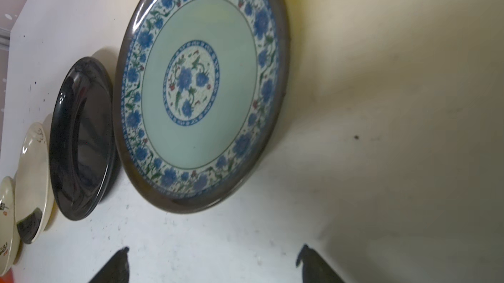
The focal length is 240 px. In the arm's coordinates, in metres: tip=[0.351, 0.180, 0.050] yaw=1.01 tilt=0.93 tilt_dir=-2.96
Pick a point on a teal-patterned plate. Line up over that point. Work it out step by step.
Teal-patterned plate: pixel (201, 75)
Where the gripper would land: (262, 240)
Gap right in the image ~ -0.038 m
Gap up in the image ~ 0.090 m
Image right, in the arm's axes = (cos(yaw), sin(yaw)) = (cos(1.01), sin(1.01)) = (0.532, 0.847)
Image up, in the arm's axes = (-sin(yaw), cos(yaw)) = (-0.847, 0.532)
Move = gap right * image right + gap up * image up = -0.038 * (0.532, 0.847) + 0.090 * (-0.847, 0.532) = (-0.096, 0.016) m
New position = tip + move = (0.351, 0.180) + (-0.096, 0.016) = (0.255, 0.196) m
Distance to move = sqrt((-0.096)**2 + 0.016**2) = 0.097 m
Lined up before the move (within 0.02 m)? 0.097 >= 0.02, so no
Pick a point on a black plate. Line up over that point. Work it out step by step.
Black plate: pixel (82, 153)
Where the gripper would land: (262, 240)
Gap right in the image ~ -0.211 m
Gap up in the image ~ 0.049 m
Image right, in the arm's axes = (cos(yaw), sin(yaw)) = (cos(1.01), sin(1.01)) = (0.532, 0.847)
Image up, in the arm's axes = (-sin(yaw), cos(yaw)) = (-0.847, 0.532)
Move = gap right * image right + gap up * image up = -0.211 * (0.532, 0.847) + 0.049 * (-0.847, 0.532) = (-0.154, -0.153) m
New position = tip + move = (0.351, 0.180) + (-0.154, -0.153) = (0.197, 0.027) m
Distance to move = sqrt((-0.154)**2 + (-0.153)**2) = 0.217 m
Lined up before the move (within 0.02 m)? 0.217 >= 0.02, so no
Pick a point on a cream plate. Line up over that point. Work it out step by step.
Cream plate: pixel (32, 177)
Where the gripper would land: (262, 240)
Gap right in the image ~ -0.376 m
Gap up in the image ~ 0.021 m
Image right, in the arm's axes = (cos(yaw), sin(yaw)) = (cos(1.01), sin(1.01)) = (0.532, 0.847)
Image up, in the arm's axes = (-sin(yaw), cos(yaw)) = (-0.847, 0.532)
Move = gap right * image right + gap up * image up = -0.376 * (0.532, 0.847) + 0.021 * (-0.847, 0.532) = (-0.218, -0.307) m
New position = tip + move = (0.351, 0.180) + (-0.218, -0.307) = (0.133, -0.127) m
Distance to move = sqrt((-0.218)**2 + (-0.307)**2) = 0.377 m
Lined up before the move (within 0.02 m)? 0.377 >= 0.02, so no
